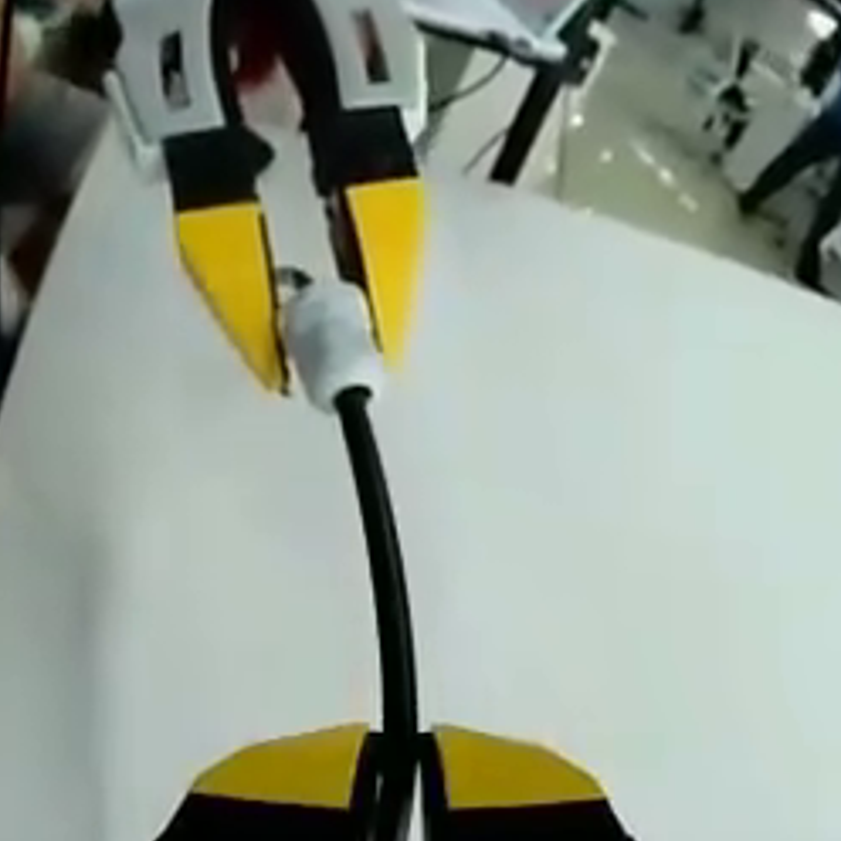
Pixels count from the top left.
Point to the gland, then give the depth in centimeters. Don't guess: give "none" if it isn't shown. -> [327, 344], 15.9 cm
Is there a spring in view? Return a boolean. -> False
